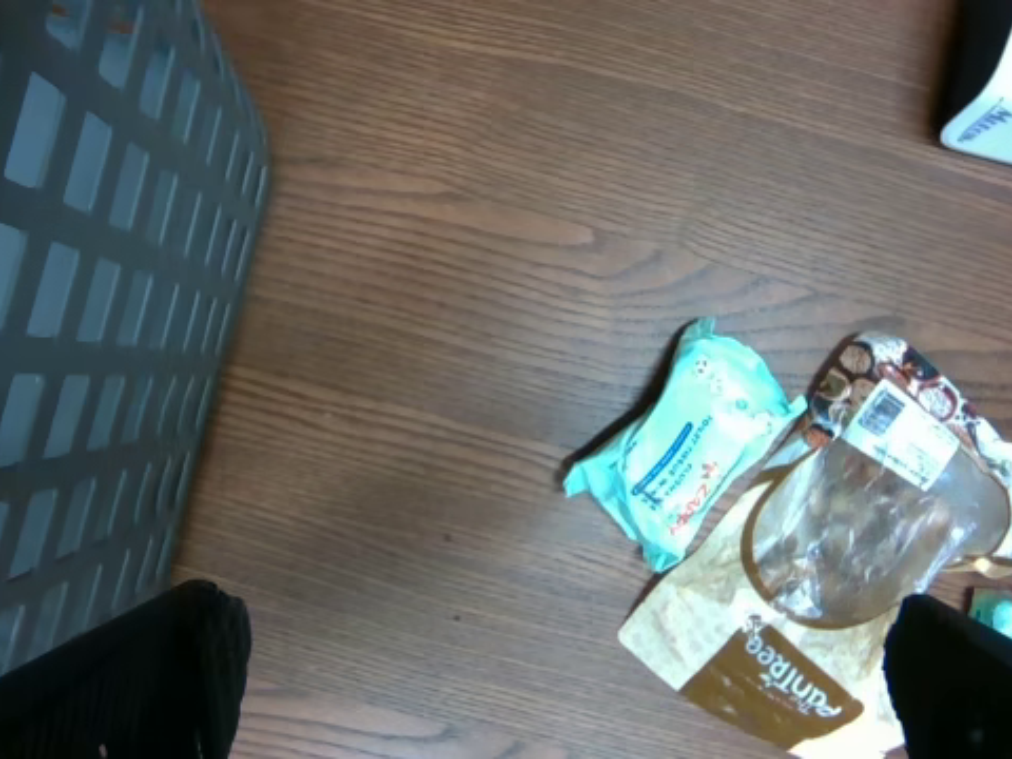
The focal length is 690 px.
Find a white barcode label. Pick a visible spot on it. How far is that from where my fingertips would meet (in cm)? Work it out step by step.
Where the fingertips would meet: pixel (555, 624), depth ≈ 9.5 cm
White barcode label: pixel (892, 431), depth ≈ 35.7 cm
Ahead = object depth − fingertip depth = 35.7 − 9.5 = 26.2 cm
Right of the fingertips ≈ 17.4 cm
Down from the fingertips ≈ -0.8 cm
Total distance = √(ahead² + right² + down²) = √(26.2² + 17.4² + (-0.8)²) = 31.5 cm
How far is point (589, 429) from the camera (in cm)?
38.4
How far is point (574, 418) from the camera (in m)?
0.383
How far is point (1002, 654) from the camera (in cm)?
7.4
